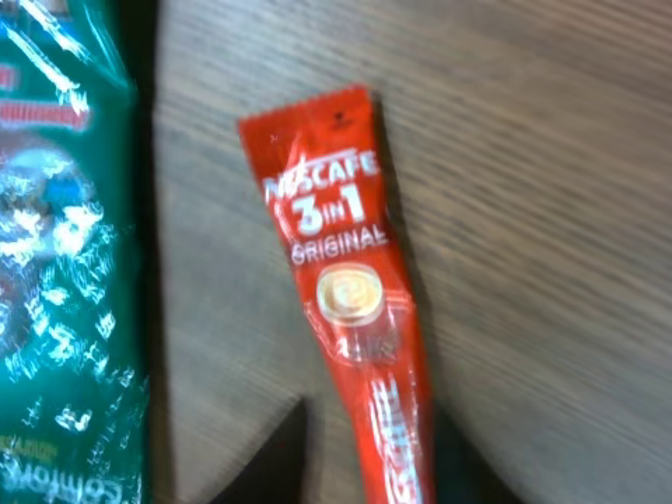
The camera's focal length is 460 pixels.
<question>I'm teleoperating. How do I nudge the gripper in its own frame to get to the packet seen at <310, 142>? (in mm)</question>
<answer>left by 15 millimeters, up by 48 millimeters and forward by 43 millimeters</answer>
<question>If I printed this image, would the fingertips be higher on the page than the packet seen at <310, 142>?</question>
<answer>no</answer>
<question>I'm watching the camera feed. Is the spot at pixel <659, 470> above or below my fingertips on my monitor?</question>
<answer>below</answer>
